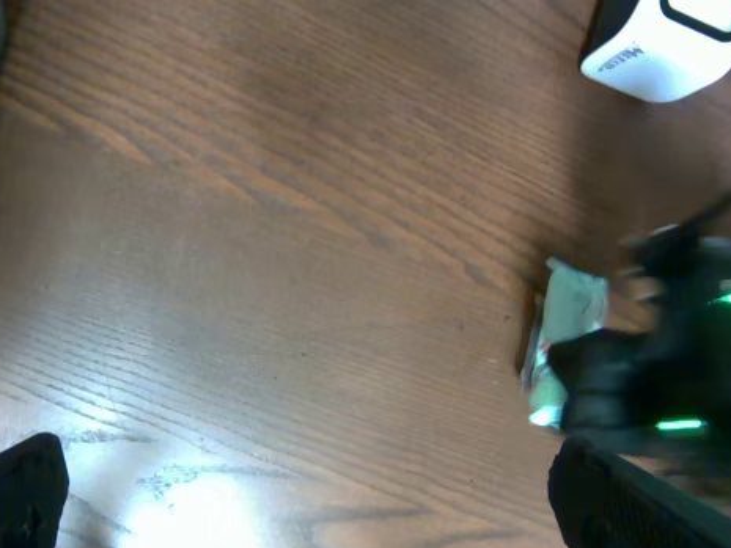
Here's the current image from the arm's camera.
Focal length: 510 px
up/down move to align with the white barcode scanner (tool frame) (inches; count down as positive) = -2.6
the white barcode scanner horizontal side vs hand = right
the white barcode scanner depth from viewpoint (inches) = 13.8
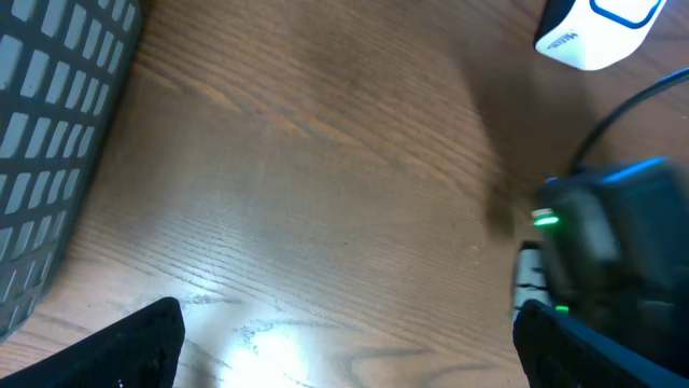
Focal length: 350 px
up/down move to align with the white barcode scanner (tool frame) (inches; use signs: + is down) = -2.6
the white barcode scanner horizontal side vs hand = right
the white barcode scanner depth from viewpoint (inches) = 13.8
